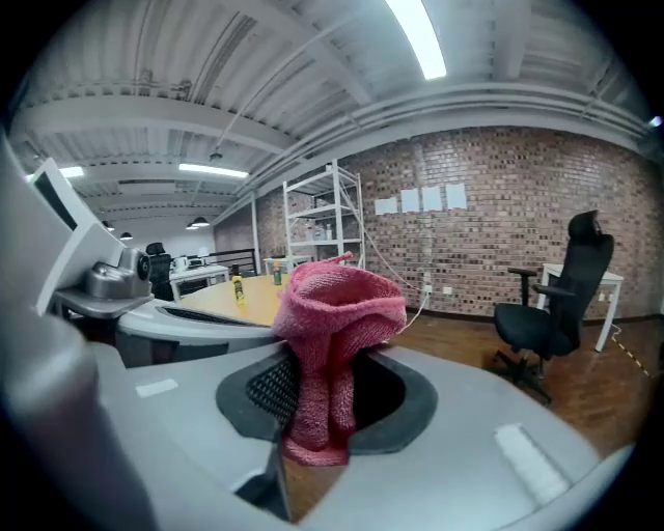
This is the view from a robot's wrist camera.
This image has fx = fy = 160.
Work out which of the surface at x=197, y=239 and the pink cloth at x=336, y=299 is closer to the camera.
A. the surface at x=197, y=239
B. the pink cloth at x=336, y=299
B. the pink cloth at x=336, y=299
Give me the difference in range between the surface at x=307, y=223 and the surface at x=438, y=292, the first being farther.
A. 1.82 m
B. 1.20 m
B. 1.20 m
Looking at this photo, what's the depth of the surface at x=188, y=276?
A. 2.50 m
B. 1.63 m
B. 1.63 m
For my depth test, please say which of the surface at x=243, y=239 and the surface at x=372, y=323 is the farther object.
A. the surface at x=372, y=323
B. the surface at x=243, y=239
B. the surface at x=243, y=239
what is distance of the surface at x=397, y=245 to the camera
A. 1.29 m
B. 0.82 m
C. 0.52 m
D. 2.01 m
D. 2.01 m
